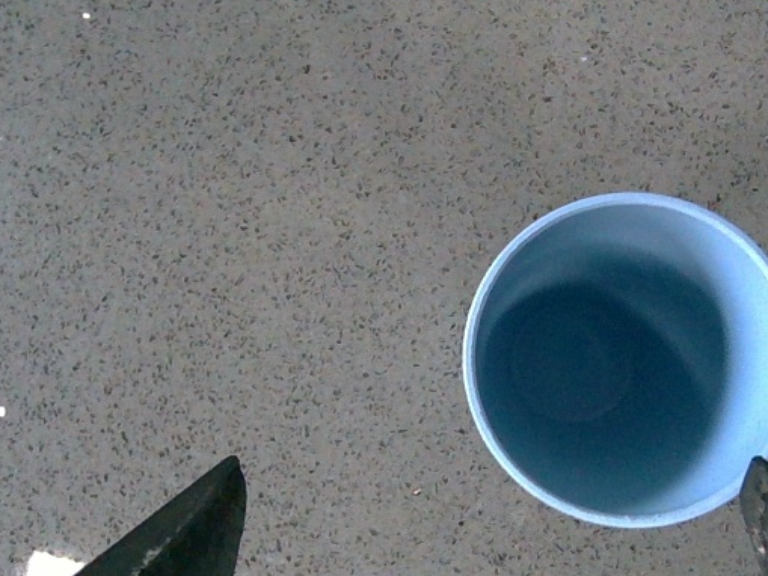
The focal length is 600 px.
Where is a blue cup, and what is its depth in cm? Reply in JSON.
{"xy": [634, 350], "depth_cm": 23.5}
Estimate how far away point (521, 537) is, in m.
0.234
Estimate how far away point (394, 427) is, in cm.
24.2
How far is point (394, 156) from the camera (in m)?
0.250
